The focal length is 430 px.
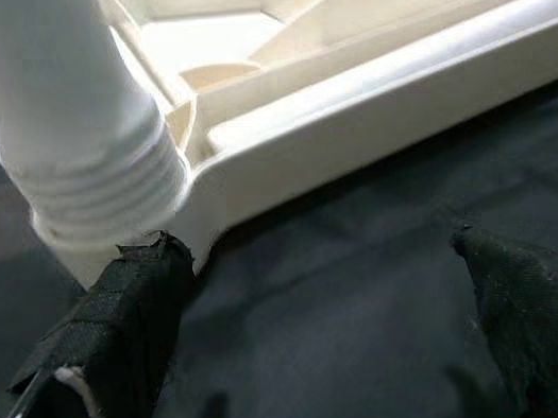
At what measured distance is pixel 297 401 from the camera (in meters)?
0.138

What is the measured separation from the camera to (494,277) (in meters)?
0.085

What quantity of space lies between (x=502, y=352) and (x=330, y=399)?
0.232 feet

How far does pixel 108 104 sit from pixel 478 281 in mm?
107

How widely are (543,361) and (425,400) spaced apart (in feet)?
0.238

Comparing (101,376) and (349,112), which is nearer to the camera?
(101,376)

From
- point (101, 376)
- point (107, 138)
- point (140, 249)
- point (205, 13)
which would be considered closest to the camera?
point (101, 376)

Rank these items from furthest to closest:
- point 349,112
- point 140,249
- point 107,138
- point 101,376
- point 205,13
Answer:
point 205,13 > point 349,112 > point 107,138 > point 140,249 > point 101,376

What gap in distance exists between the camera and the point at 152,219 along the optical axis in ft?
0.485

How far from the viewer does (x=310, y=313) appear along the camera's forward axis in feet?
0.524

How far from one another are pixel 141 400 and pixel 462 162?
0.595 ft

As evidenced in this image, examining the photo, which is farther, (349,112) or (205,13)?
(205,13)

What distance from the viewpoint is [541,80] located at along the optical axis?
218 mm

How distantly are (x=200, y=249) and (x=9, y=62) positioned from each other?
0.093 meters

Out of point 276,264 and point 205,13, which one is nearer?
point 276,264

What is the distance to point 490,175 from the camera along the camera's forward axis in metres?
0.197

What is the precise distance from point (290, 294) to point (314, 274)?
1.3cm

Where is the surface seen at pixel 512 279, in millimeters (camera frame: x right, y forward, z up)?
(44, 79, -13)

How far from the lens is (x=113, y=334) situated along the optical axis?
66 millimetres

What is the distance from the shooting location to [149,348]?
0.077 m

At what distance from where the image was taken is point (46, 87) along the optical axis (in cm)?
11.2

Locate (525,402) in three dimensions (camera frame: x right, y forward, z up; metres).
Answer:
(0.043, 0.073, -0.034)

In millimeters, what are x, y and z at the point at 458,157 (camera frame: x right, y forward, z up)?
(88, 208, 25)
